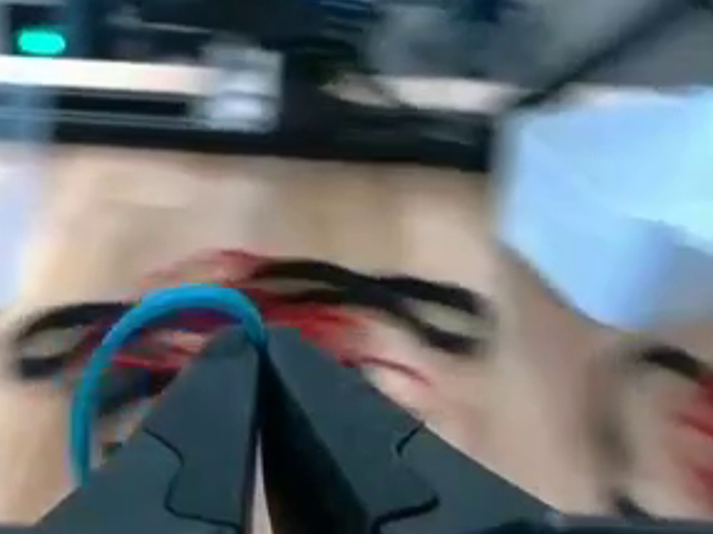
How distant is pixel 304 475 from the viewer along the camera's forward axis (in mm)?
79

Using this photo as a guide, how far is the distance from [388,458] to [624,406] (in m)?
0.420

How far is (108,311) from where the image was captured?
17.75 inches

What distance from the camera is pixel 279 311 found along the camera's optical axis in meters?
0.484

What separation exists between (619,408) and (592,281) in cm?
8.1

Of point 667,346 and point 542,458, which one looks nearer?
point 542,458

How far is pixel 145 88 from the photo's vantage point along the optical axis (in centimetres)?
70.0

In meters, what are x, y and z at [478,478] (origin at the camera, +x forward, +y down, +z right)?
(0.069, 0.017, 0.009)

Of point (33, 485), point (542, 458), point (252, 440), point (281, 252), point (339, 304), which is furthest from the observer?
point (281, 252)

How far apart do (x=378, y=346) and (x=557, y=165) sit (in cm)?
15.5

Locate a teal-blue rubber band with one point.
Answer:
(132,324)

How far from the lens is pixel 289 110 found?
645mm

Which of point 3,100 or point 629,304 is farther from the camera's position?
point 3,100

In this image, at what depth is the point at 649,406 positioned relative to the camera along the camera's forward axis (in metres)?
0.468

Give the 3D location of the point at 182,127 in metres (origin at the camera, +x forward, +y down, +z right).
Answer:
(0.642, -0.114, -0.142)

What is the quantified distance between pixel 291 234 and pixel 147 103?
0.215 m

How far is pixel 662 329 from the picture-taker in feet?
1.709

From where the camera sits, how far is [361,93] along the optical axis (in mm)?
708
